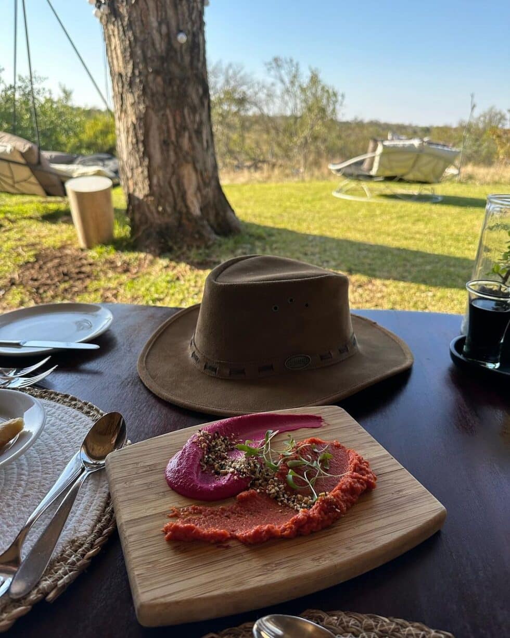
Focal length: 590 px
the microgreen garnish at 292,462-the hat crown at 271,317 closer to camera - The microgreen garnish
depth at the brown suede hat at 268,341 - 67 cm
lens-to-point 230,488 distance - 49 cm
point 43,317 camera depth - 83 cm
point 324,428 observed depth - 56 cm
depth to point 287,331 - 67 cm
